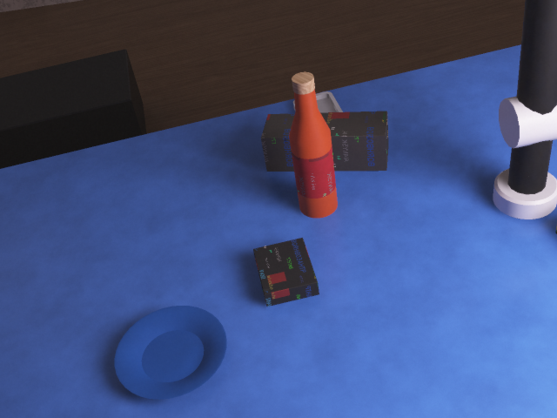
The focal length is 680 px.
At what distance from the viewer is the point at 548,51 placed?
0.841 metres

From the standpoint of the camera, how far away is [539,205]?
975 mm

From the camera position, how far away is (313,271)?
0.940m

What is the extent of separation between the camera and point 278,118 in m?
1.151

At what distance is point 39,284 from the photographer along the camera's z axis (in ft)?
3.377

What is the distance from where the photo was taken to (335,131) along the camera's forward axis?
1.100 metres

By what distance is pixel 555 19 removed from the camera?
815mm

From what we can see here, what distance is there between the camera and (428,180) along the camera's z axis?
109.0 cm

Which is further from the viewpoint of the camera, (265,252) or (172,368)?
(265,252)

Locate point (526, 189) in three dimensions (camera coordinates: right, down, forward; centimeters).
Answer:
(35.0, -2.8, 98.0)

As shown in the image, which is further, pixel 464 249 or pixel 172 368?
pixel 464 249

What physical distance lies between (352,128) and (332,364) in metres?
0.410

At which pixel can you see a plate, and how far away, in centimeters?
(171,352), 89.4 centimeters

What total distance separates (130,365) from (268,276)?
219 mm

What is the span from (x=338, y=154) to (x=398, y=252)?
21.3 cm

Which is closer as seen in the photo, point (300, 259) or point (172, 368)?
point (172, 368)

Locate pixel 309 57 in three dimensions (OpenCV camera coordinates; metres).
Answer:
(0.121, -0.595, 2.687)

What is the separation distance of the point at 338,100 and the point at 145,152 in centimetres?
37.4

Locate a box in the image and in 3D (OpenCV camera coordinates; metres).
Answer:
(348, 137), at (0.111, -0.114, 1.088)
